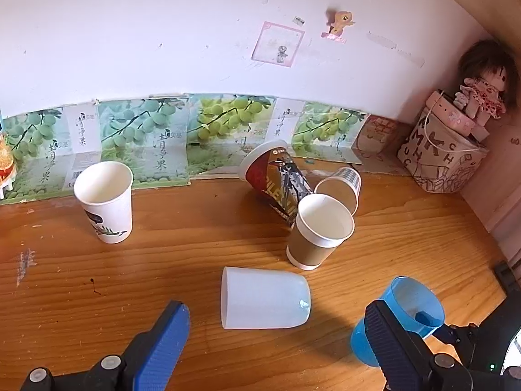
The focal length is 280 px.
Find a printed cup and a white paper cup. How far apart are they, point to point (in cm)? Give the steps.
Printed cup: at (323, 223), depth ≈ 32.9 cm
White paper cup: at (103, 188), depth ≈ 29.9 cm
Offset in the image plane ≈ 27.5 cm
Depth offset = 32.9 - 29.9 = 3.0 cm
Distance = √(offset in the image plane² + depth offset²) = √(27.5² + 3.0²) = 27.7 cm
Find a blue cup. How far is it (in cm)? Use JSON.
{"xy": [411, 301], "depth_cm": 26.6}
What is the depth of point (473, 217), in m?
0.624
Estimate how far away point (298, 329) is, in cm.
31.6
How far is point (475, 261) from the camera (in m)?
0.505
